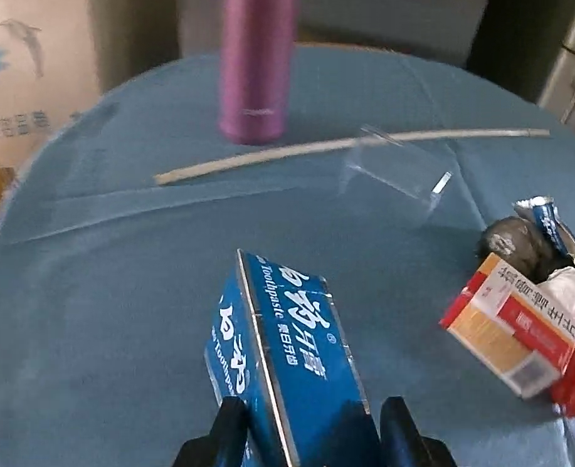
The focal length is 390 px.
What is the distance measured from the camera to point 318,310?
138 millimetres

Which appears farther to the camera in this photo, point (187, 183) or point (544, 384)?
point (187, 183)

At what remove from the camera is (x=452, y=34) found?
64.1 centimetres

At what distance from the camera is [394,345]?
0.201 meters

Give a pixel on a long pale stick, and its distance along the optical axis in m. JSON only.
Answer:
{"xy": [290, 153], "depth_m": 0.323}

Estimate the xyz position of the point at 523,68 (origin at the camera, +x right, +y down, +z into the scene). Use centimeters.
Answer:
(61.5, -48.3, 82.9)

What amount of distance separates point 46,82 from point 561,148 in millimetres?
1075

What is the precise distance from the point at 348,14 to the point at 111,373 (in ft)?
2.330

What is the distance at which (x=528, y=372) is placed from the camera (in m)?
0.176

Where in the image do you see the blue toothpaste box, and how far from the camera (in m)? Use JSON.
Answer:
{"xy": [288, 373], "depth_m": 0.110}

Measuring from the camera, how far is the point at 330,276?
0.762 feet

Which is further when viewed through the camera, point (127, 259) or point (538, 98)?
point (538, 98)

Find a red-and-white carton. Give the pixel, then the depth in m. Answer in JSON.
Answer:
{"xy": [515, 332], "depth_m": 0.177}

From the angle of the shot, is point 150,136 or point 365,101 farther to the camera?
point 365,101

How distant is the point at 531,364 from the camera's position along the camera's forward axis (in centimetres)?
17.2

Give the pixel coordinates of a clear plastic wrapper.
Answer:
[397,172]

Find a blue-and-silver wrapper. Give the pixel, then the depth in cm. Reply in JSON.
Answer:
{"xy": [557, 236], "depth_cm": 22.0}

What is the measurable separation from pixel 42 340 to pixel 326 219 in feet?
0.654

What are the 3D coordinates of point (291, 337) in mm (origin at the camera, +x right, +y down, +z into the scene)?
(1, 34, 123)

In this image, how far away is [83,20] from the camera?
2.244ft

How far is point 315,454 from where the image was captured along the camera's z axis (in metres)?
0.092

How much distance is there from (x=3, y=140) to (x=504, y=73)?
1449mm

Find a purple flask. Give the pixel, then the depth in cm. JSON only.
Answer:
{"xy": [256, 22], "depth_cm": 28.5}
